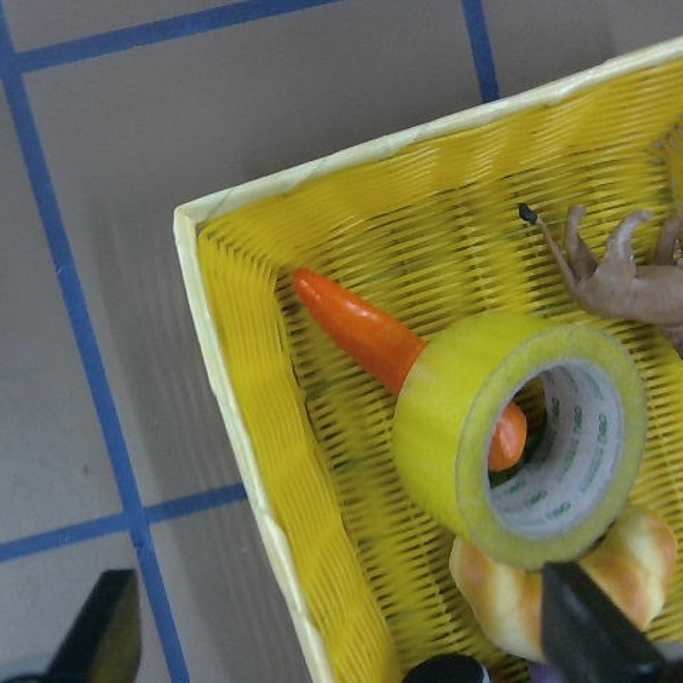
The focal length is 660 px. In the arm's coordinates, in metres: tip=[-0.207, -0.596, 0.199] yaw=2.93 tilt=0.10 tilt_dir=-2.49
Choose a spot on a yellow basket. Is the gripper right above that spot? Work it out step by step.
Yellow basket: pixel (257, 471)
Going straight down, the gripper lands at: (291, 449)
Offset right in the image: about -0.018 m
Offset up in the image: about -0.003 m
Image right, in the arm's axes = (cos(yaw), sin(yaw)) = (cos(2.93), sin(2.93)) = (-0.978, 0.210)
Image up, in the arm's axes = (-sin(yaw), cos(yaw)) = (-0.210, -0.978)
Move = offset right * image right + offset up * image up = -0.018 * (-0.978, 0.210) + (-0.003) * (-0.210, -0.978) = (0.018, -0.001) m
New position = tip + move = (-0.207, -0.596) + (0.018, -0.001) = (-0.189, -0.597) m
Distance to move = sqrt(0.018^2 + (-0.001)^2) = 0.018 m
Lined up (within 0.02 m)? 0.018 < 0.02, so yes
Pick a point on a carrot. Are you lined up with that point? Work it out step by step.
Carrot: pixel (362, 327)
Going straight down, the gripper lands at: (291, 449)
Offset right in the image: about 0.036 m
Offset up in the image: about 0.058 m
Image right, in the arm's axes = (cos(yaw), sin(yaw)) = (cos(2.93), sin(2.93)) = (-0.978, 0.210)
Image up, in the arm's axes = (-sin(yaw), cos(yaw)) = (-0.210, -0.978)
Move = offset right * image right + offset up * image up = 0.036 * (-0.978, 0.210) + 0.058 * (-0.210, -0.978) = (-0.047, -0.049) m
New position = tip + move = (-0.207, -0.596) + (-0.047, -0.049) = (-0.254, -0.645) m
Distance to move = sqrt((-0.047)^2 + (-0.049)^2) = 0.068 m
Lined up (within 0.02 m)? 0.068 >= 0.02, so no
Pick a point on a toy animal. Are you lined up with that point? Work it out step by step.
Toy animal: pixel (648, 277)
Going straight down, the gripper lands at: (291, 449)
Offset right in the image: about 0.176 m
Offset up in the image: about 0.079 m
Image right, in the arm's axes = (cos(yaw), sin(yaw)) = (cos(2.93), sin(2.93)) = (-0.978, 0.210)
Image up, in the arm's axes = (-sin(yaw), cos(yaw)) = (-0.210, -0.978)
Move = offset right * image right + offset up * image up = 0.176 * (-0.978, 0.210) + 0.079 * (-0.210, -0.978) = (-0.189, -0.040) m
New position = tip + move = (-0.207, -0.596) + (-0.189, -0.040) = (-0.396, -0.636) m
Distance to move = sqrt((-0.189)^2 + (-0.040)^2) = 0.193 m
Lined up (within 0.02 m)? 0.193 >= 0.02, so no
